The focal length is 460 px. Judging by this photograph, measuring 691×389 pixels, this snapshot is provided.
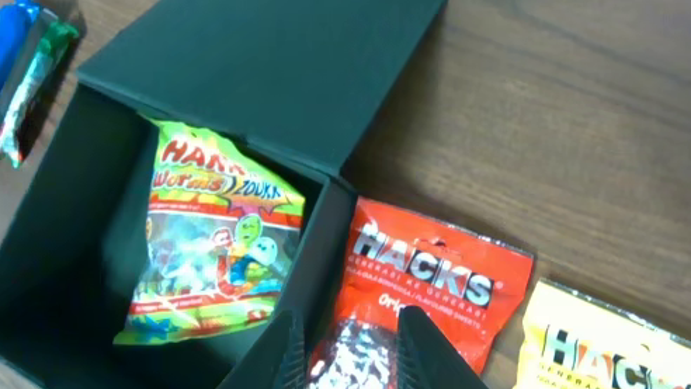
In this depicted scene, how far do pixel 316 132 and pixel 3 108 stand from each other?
0.310 metres

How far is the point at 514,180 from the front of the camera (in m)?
0.298

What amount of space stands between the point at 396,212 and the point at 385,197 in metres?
0.033

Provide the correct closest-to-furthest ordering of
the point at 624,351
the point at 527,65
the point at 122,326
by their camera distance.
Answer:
the point at 624,351
the point at 527,65
the point at 122,326

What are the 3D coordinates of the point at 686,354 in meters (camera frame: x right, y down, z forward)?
(0.180, 0.084, 0.242)

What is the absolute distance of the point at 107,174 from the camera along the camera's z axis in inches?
13.96

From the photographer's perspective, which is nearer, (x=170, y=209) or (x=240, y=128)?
(x=240, y=128)

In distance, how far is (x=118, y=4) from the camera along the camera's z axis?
1.341 ft

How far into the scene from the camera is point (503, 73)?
1.022 ft

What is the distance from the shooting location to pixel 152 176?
1.198ft

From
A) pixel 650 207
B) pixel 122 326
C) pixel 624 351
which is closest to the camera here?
pixel 624 351

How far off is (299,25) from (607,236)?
9.59 inches

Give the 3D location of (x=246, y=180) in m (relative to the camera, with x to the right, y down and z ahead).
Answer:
(-0.067, -0.010, 0.308)

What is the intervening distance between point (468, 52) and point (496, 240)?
135 millimetres

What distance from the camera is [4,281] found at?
1.025ft

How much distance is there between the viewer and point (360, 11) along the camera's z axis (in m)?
0.323

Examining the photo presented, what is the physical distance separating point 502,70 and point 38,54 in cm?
38.6

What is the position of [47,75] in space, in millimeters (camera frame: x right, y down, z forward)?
(-269, -108, 403)

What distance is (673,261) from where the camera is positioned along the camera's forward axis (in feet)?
0.880

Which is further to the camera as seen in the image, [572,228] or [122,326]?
[122,326]

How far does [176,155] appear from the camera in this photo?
0.333 m

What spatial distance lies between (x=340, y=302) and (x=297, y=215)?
62mm

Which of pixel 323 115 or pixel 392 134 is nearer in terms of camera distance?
pixel 323 115
